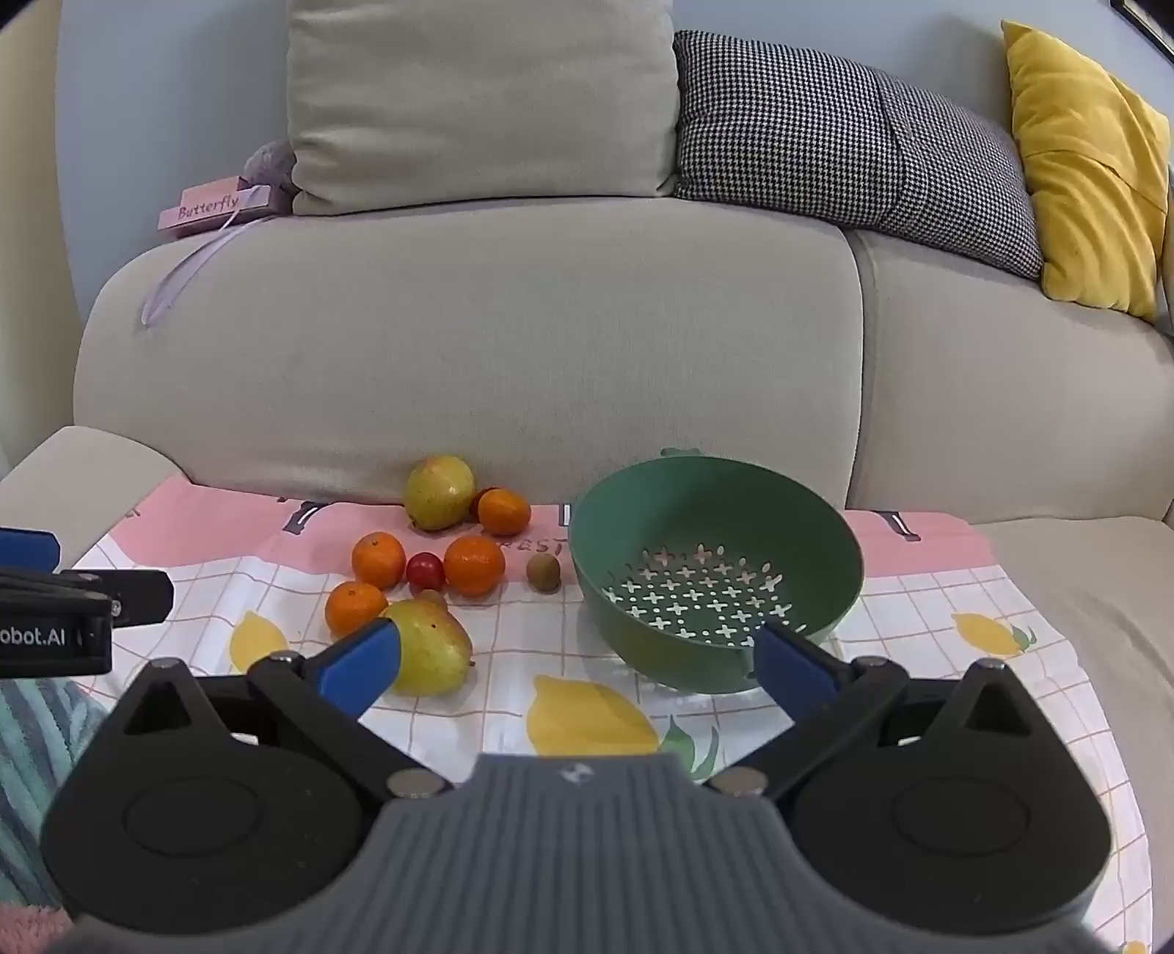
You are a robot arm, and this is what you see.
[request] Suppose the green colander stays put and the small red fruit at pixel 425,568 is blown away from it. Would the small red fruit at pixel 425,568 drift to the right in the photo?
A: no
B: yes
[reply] A
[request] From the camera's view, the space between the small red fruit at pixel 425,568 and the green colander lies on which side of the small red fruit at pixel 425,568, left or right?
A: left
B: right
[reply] B
